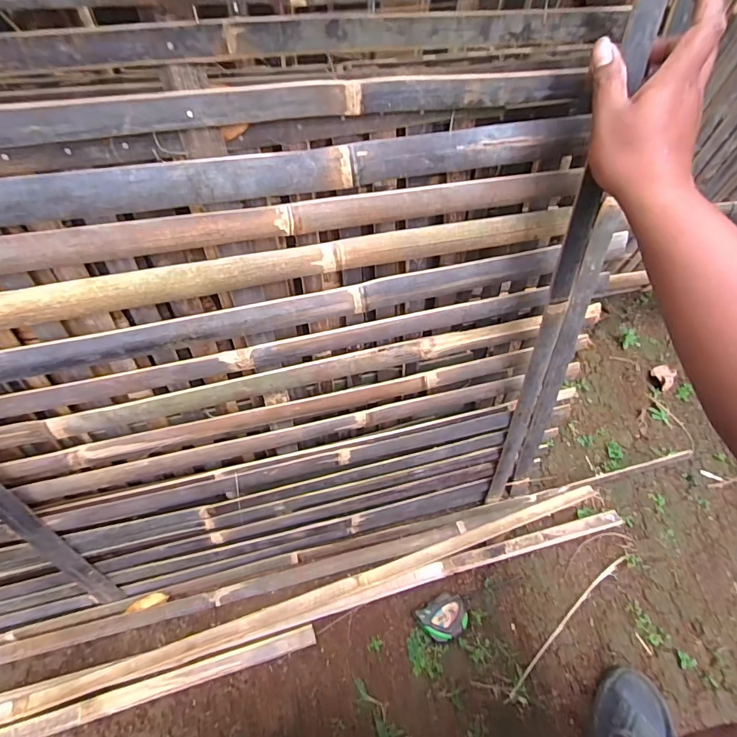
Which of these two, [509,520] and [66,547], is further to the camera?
[509,520]

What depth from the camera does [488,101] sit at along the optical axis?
0.370 meters

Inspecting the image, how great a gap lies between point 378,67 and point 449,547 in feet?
2.357

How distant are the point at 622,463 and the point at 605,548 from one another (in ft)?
0.604

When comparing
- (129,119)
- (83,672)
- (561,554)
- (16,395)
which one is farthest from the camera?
(561,554)

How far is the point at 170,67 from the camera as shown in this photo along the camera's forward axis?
304 mm

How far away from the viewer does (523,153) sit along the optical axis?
413 millimetres

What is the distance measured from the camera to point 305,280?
457 millimetres

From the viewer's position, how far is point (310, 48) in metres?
0.313

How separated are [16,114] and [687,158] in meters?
0.492

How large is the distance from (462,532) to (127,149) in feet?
2.433

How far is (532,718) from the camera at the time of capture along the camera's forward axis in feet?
2.108

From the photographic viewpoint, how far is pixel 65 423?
0.460 metres

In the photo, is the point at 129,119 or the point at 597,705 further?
the point at 597,705

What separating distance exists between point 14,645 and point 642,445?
119.9 centimetres

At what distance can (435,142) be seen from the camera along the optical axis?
0.378 metres

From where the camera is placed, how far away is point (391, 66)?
393 millimetres

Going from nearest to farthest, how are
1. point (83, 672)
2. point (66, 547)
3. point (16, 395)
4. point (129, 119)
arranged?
point (129, 119) < point (16, 395) < point (66, 547) < point (83, 672)

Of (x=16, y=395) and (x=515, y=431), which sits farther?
(x=515, y=431)

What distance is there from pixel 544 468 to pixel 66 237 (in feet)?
2.790

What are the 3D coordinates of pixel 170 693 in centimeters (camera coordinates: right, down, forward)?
(-30.4, 49.9, 63.9)

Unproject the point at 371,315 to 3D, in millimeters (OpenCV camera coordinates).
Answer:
(4, -66, 524)

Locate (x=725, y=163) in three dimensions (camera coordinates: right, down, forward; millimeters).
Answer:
(556, -320, 650)
